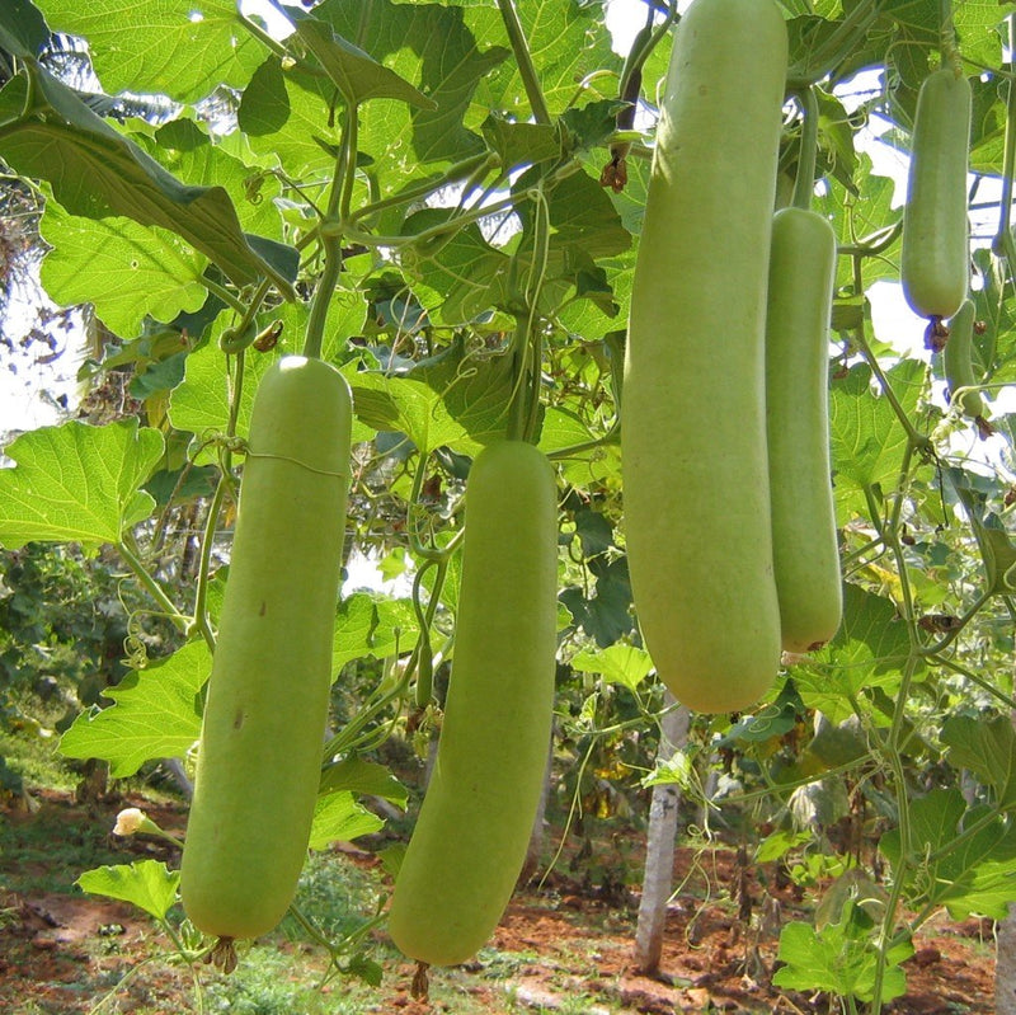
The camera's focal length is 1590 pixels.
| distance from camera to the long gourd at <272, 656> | 106 centimetres |
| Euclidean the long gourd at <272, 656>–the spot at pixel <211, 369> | 55 centimetres |
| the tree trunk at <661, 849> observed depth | 480 centimetres |
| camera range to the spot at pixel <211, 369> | 154 centimetres |
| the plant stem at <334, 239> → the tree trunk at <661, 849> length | 382 centimetres |
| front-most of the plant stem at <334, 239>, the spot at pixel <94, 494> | The plant stem at <334, 239> |
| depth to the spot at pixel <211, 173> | 149 centimetres |
